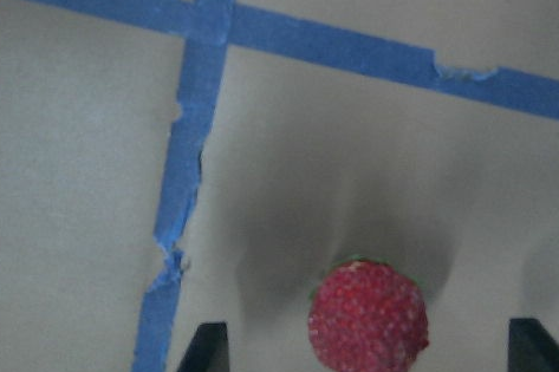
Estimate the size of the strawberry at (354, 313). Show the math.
Actual size ≈ 2.8 cm
Endpoints: (318, 289), (417, 355)
Size in pixels = √((417 - 318)² + (355 - 289)²) = 119 px
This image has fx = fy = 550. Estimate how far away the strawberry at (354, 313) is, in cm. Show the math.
Depth = focal length × actual size / size in pixels = 550 × 2.8 / 119 = 12.9 cm
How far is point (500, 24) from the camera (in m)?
0.13
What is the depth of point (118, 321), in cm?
15.6
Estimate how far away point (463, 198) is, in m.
0.15
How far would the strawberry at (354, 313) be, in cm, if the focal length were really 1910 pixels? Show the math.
Depth = focal length × actual size / size in pixels = 1910 × 2.8 / 119 = 44.9 cm
